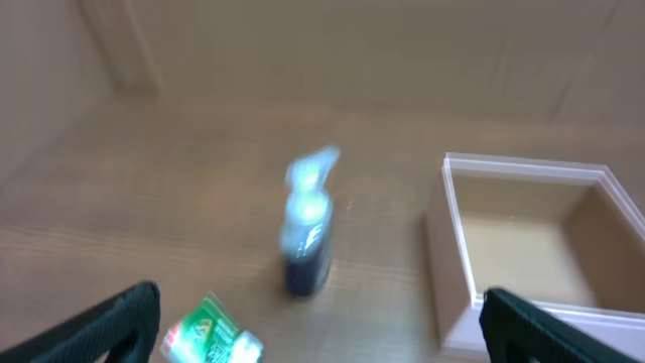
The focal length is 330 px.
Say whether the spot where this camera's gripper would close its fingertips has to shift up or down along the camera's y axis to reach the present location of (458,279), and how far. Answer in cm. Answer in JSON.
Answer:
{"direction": "down", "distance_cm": 5.8}

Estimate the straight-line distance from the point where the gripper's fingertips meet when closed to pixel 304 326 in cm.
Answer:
28.4

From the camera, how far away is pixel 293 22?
1.864ft

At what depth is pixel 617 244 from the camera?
346 millimetres

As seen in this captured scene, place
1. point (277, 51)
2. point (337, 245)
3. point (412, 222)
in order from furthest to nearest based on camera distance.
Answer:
point (277, 51) > point (412, 222) > point (337, 245)

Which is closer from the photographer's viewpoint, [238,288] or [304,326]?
[304,326]

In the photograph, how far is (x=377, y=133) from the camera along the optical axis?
61.3cm

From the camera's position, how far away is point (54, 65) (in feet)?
1.898

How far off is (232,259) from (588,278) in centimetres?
43.2

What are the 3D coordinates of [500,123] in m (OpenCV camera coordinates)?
(0.347, -0.116, 0.639)

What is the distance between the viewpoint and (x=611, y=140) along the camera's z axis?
1.968 feet

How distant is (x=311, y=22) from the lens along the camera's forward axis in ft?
1.854

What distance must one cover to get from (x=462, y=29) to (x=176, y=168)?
53.0cm

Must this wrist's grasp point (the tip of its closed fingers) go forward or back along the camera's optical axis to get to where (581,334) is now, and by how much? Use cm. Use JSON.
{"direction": "back", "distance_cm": 2.9}

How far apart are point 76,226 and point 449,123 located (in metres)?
0.646

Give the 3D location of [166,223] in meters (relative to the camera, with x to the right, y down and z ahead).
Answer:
(-0.219, 0.057, 0.455)

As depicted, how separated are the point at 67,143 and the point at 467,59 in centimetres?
73.9

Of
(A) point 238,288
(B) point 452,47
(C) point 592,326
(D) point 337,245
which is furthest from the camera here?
(B) point 452,47

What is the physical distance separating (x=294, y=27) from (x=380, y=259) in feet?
1.384

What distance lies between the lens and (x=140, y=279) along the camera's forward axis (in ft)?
1.284

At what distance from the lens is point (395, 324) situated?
1.161 feet

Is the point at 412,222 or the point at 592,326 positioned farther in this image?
the point at 412,222

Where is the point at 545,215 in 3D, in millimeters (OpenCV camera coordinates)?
(301, 44, 440)

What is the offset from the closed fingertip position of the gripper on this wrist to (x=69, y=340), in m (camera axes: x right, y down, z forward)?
(-0.047, -0.004, -0.034)

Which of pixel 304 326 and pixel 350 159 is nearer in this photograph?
pixel 304 326

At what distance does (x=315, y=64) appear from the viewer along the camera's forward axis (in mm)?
616

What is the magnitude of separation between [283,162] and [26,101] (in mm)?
442
